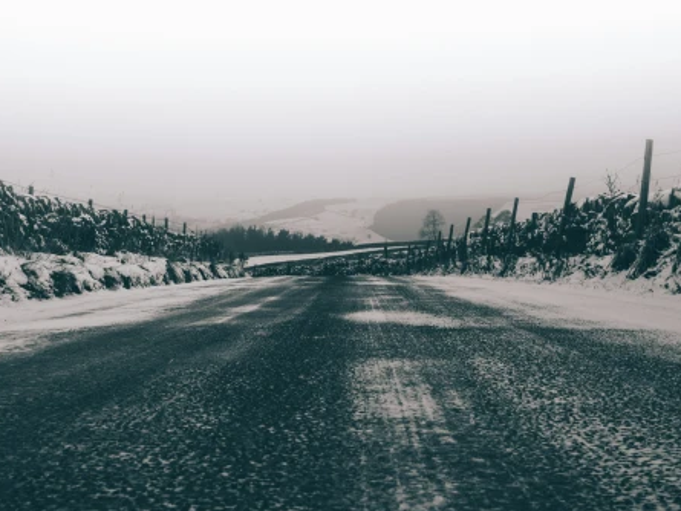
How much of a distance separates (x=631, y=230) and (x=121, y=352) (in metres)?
22.9

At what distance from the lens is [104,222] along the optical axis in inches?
1442

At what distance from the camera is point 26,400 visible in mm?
4753

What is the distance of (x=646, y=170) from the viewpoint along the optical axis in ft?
77.4

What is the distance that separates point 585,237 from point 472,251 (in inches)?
1127

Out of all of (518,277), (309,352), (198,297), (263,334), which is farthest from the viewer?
(518,277)

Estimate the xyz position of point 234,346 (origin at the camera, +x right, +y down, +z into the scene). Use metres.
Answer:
(-1.06, 0.93, 7.47)

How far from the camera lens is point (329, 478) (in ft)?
9.65

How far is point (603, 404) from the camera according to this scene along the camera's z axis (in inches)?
169

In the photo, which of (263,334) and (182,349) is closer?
(182,349)

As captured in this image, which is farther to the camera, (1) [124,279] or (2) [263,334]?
(1) [124,279]

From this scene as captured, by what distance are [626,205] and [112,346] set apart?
23981mm

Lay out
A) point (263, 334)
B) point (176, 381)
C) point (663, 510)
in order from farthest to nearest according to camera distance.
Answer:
point (263, 334), point (176, 381), point (663, 510)

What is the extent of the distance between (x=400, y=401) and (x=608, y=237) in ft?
84.0

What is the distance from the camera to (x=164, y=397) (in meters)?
4.81

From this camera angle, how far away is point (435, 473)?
297cm

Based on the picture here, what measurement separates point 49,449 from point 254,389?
1.70 m

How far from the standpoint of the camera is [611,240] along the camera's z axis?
27.4m

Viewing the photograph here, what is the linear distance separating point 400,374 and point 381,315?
5530 mm

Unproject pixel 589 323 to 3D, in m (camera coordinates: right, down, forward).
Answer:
(3.52, 0.96, 9.76)

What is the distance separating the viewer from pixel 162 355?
22.4ft

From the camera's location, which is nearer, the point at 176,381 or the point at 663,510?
the point at 663,510

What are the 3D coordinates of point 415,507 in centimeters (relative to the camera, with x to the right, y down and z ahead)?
(27, 91, 257)
